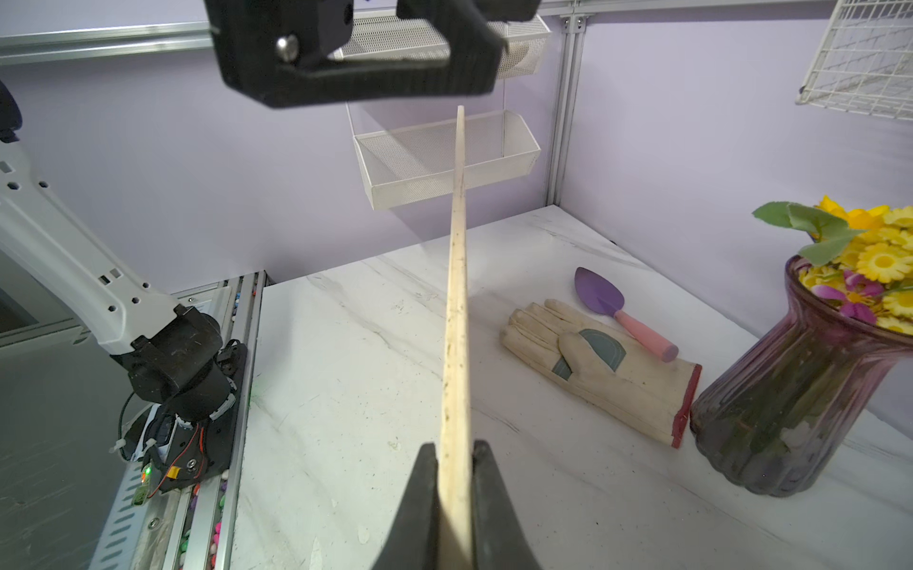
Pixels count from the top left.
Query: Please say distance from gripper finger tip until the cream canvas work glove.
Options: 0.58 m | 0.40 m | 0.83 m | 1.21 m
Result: 0.40 m
